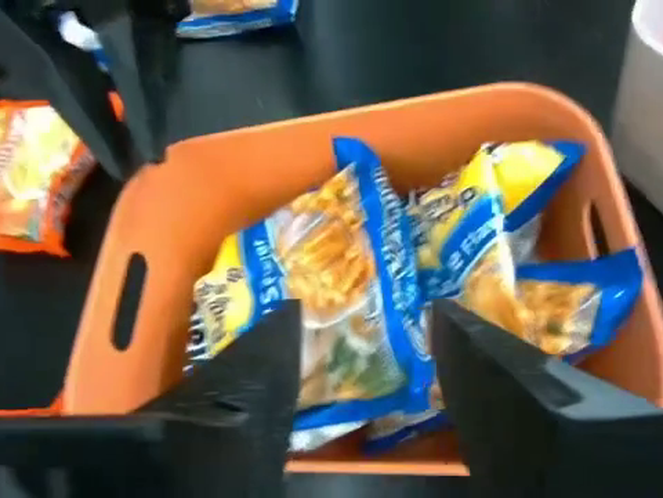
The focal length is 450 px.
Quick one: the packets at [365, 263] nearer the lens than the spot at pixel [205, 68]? Yes.
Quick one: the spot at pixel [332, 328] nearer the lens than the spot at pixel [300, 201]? Yes.
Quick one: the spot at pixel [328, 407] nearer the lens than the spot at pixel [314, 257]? Yes.
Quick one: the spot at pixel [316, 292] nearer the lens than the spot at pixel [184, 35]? Yes.
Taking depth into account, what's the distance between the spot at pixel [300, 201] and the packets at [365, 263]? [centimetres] Roughly 5.5 centimeters.
